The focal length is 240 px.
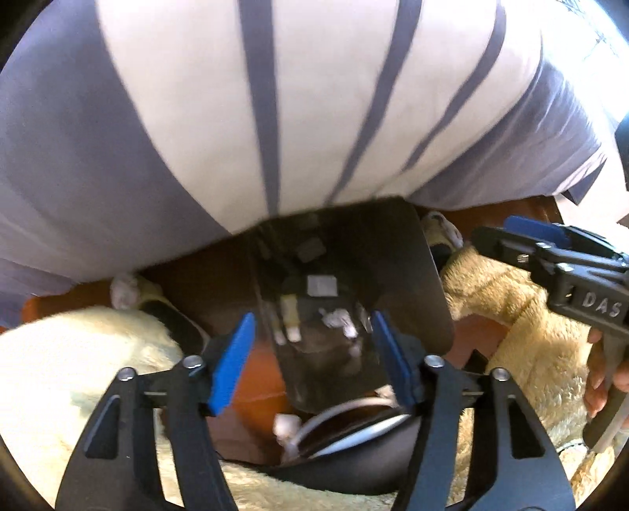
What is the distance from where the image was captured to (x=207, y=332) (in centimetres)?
38.2

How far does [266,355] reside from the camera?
40.1 centimetres

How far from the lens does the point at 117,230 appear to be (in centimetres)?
11.6

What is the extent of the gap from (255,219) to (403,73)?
0.165m

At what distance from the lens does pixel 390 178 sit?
0.631 feet

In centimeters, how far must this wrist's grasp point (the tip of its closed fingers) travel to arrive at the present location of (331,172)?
9.3

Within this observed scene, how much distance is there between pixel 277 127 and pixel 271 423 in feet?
1.548

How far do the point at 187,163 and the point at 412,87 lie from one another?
109 millimetres

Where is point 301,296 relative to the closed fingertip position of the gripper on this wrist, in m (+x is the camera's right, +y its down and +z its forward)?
(-0.023, 0.039, 0.285)

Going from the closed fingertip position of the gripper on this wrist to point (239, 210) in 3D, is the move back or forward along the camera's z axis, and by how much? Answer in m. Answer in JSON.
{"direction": "forward", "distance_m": 0.040}

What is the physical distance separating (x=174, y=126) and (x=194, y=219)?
9.1 cm

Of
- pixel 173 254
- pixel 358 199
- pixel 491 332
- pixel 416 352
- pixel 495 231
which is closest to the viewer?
pixel 416 352

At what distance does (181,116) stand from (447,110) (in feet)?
0.435

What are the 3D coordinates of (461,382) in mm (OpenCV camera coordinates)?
(49, 43, 62)

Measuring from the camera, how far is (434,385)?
0.065m

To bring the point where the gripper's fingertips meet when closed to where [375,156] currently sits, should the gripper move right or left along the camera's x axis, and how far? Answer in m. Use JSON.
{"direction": "right", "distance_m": 0.039}

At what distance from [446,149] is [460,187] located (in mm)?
82

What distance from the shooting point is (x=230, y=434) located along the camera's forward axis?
1.189 feet

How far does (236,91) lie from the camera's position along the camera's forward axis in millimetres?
69

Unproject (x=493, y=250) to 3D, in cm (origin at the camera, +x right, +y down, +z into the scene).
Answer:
(10.0, -0.2, 10.9)

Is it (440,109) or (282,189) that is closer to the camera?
(440,109)

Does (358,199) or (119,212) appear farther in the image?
(358,199)

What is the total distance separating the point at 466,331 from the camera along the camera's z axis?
0.439 metres

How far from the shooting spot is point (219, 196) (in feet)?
0.449

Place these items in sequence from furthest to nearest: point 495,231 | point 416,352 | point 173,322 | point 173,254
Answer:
point 173,322 > point 173,254 > point 495,231 > point 416,352

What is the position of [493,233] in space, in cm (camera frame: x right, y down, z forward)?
(10.0, -1.1, 10.9)

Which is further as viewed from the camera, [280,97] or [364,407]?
[364,407]
